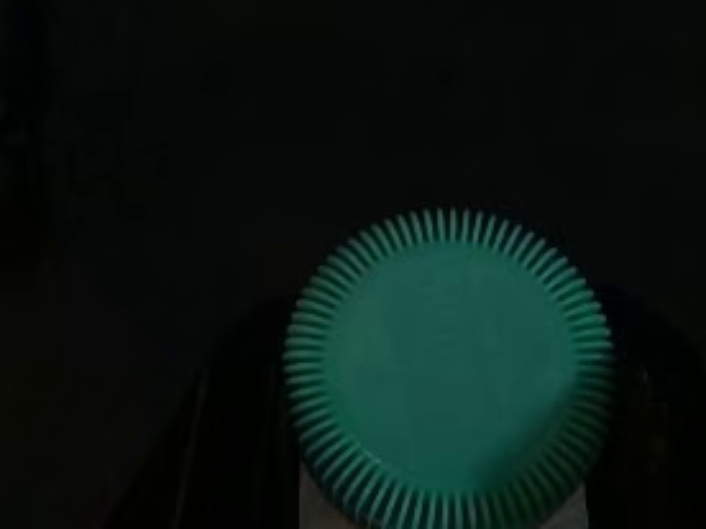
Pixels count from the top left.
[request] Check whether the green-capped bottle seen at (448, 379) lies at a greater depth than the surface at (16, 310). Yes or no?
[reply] no
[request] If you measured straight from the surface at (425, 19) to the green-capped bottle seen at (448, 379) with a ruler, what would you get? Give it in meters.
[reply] 0.532 m
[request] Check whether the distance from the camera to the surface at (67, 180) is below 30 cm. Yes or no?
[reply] no
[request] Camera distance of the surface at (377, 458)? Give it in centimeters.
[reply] 8.3 cm
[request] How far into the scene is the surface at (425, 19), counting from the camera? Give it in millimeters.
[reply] 592 mm
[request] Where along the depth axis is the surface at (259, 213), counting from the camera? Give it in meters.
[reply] 0.604 m
